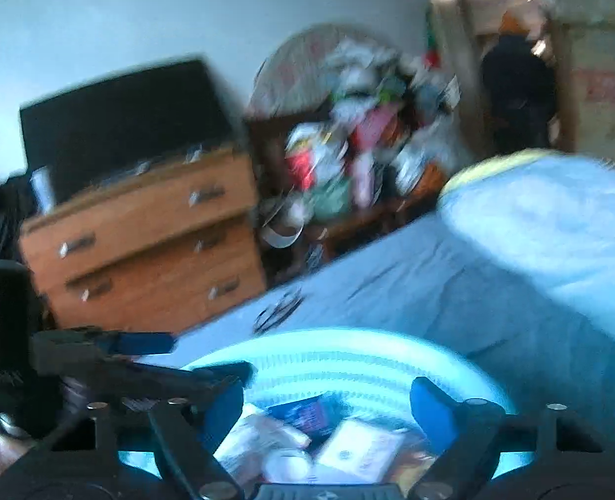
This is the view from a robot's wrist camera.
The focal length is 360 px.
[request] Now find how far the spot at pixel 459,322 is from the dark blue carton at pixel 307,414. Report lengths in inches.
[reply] 13.0 inches or so.
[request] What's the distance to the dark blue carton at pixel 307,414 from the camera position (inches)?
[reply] Maybe 15.1 inches.
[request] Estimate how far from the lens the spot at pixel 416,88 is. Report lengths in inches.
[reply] Roughly 82.4 inches.
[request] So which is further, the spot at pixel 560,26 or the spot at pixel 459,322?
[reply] The spot at pixel 560,26 is more distant.
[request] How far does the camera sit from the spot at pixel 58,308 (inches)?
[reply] Somewhere near 42.4 inches.
